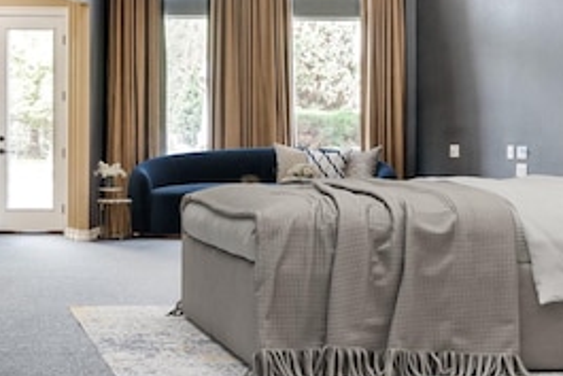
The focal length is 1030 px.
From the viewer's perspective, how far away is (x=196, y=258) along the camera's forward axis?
4.37 metres

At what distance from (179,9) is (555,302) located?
5.98 meters

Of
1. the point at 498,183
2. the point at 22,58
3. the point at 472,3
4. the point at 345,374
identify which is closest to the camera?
the point at 345,374

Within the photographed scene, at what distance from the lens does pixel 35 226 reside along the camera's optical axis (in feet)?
30.3

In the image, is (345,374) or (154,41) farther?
(154,41)

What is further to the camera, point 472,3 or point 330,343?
point 472,3

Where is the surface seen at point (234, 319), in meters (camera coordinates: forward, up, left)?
(3.70, -0.46, 0.16)

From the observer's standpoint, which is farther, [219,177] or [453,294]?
[219,177]

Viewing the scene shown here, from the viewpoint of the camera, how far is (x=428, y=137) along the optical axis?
8408mm

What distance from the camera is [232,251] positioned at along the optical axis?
368 centimetres

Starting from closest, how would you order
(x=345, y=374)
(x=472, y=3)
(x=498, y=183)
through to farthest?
(x=345, y=374) → (x=498, y=183) → (x=472, y=3)

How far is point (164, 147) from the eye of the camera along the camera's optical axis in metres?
8.78

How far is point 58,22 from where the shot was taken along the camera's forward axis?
9.12 metres

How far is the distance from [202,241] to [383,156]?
449 cm

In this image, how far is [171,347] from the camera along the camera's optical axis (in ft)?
13.0

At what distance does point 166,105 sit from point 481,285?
5780 mm

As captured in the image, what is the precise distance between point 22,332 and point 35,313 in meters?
0.50

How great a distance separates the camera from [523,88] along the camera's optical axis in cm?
686

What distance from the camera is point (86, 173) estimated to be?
847cm

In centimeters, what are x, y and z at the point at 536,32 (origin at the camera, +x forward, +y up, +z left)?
(668, 103, -169)

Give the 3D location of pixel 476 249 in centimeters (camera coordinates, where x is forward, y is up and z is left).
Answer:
(336, -20, -64)

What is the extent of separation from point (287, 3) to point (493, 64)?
2.08 m

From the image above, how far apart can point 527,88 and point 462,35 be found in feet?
3.75
